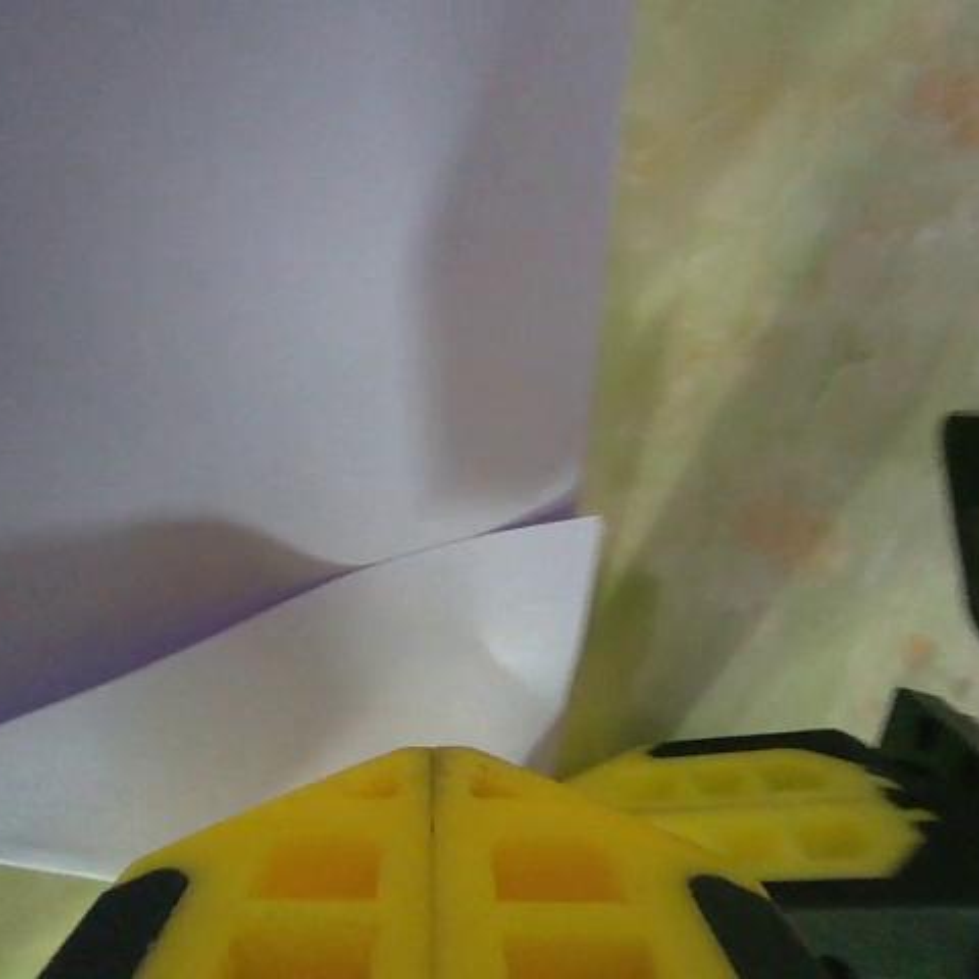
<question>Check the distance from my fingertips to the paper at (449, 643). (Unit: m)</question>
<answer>0.022 meters</answer>
